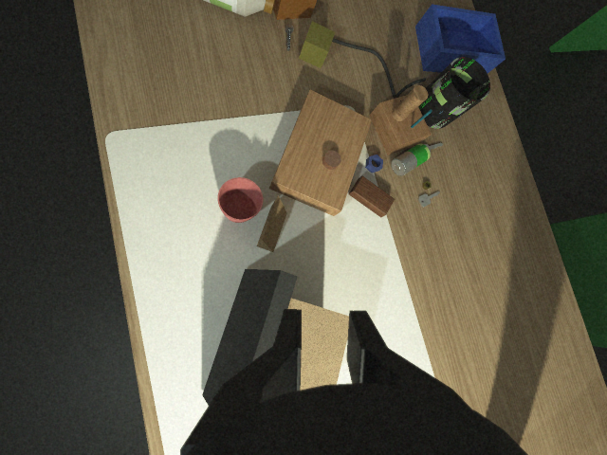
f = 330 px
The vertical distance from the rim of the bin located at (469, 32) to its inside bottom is 4.5 cm.
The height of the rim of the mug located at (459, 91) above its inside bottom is 9.1 cm.
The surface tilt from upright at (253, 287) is 15 deg.
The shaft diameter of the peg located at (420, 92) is 2.5 cm.
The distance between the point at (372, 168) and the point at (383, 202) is 6.2 cm.
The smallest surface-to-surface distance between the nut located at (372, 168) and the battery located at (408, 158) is 1.7 cm.
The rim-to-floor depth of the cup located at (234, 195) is 4.6 cm.
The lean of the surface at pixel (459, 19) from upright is 0 deg.
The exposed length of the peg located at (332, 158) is 1.2 cm.
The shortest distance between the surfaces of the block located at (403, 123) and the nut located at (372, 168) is 2.4 cm.
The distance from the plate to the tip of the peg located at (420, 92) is 6.2 cm.
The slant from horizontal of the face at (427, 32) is 90 deg.
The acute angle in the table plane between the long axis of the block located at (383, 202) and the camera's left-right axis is 32 deg.
